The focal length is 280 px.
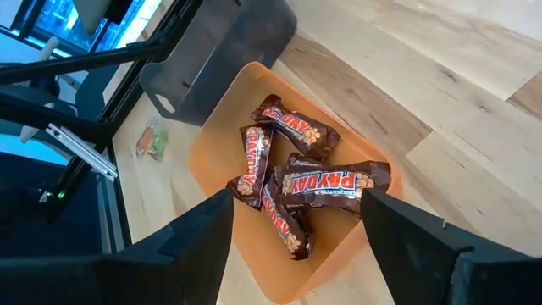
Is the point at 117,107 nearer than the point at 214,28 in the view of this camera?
No

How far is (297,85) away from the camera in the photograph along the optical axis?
1.025ft

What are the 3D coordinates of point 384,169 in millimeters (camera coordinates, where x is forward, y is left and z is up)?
(185, -73, -10)

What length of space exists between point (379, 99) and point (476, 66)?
74mm

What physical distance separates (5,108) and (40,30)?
2838 millimetres

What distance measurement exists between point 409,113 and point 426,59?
0.050m

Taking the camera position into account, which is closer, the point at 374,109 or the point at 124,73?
the point at 374,109

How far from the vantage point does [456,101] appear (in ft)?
0.696

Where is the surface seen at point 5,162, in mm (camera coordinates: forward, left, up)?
(1722, 1712, -55)

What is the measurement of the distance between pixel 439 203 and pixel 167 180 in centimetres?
35.8

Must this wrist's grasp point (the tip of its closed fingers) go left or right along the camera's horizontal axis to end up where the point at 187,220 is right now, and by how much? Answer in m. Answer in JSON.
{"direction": "left", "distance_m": 0.035}

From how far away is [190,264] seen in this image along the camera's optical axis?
0.064 m

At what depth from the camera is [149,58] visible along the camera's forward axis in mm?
519

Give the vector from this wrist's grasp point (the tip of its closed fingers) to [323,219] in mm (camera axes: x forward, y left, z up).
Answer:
(137, -32, -40)

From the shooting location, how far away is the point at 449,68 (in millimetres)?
221

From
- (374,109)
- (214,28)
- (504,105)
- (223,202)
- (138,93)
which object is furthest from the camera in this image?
(138,93)

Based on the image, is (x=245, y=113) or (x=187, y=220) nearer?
(x=187, y=220)

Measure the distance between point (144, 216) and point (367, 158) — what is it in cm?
35.6

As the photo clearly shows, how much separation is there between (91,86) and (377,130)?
1929 millimetres

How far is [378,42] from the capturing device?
10.46 inches

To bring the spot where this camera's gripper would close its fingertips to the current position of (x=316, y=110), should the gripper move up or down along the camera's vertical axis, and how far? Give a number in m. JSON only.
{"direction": "up", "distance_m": 0.056}

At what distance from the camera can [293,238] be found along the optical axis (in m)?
0.232

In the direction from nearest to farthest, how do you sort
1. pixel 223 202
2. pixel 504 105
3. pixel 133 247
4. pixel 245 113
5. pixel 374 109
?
pixel 133 247 < pixel 223 202 < pixel 504 105 < pixel 374 109 < pixel 245 113

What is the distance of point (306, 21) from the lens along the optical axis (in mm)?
331

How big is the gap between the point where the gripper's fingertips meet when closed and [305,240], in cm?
13.0

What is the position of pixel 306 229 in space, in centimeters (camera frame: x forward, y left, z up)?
(23.4, -2.6, -6.4)

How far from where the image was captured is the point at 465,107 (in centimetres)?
20.7
